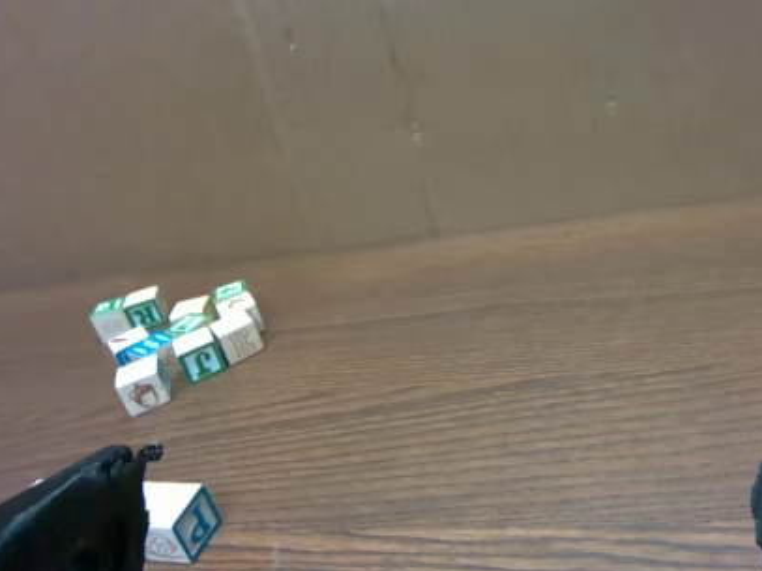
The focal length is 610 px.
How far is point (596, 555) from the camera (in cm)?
28.0
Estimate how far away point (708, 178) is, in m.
0.580
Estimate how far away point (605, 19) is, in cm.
53.1
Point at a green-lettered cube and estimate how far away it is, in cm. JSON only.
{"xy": [197, 347], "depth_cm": 48.0}
